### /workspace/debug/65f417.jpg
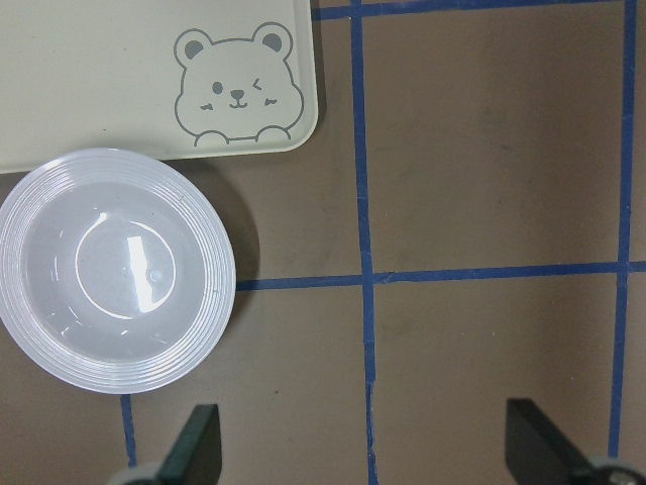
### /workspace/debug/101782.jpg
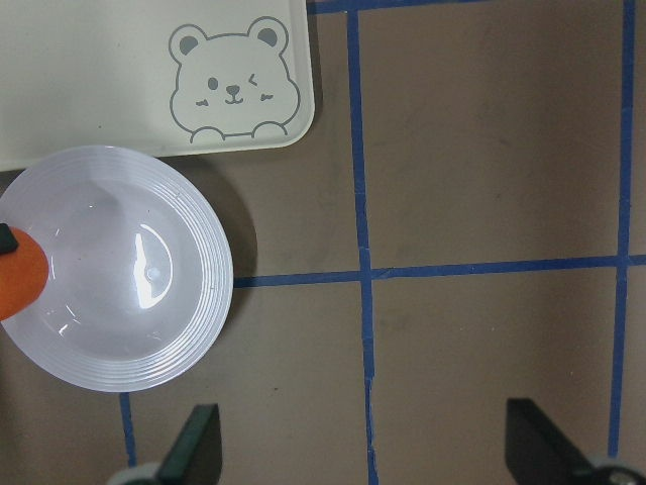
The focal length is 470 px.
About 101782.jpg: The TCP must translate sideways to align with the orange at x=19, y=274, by 9.7 inches to the left.
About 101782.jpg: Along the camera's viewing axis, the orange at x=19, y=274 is 14.1 inches out.
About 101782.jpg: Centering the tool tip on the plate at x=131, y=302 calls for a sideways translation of 7.7 inches to the left.
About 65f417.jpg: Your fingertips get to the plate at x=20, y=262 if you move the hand 11.3 inches to the left, 0.4 inches up and 10.3 inches forward.
